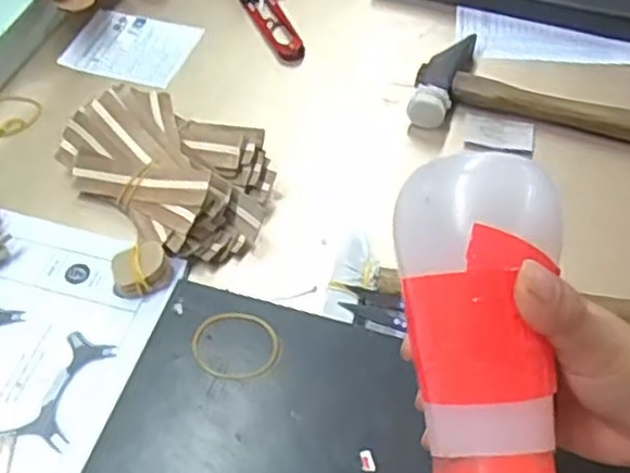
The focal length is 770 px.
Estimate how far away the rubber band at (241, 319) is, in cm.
44.1
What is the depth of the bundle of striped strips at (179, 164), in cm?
52.3
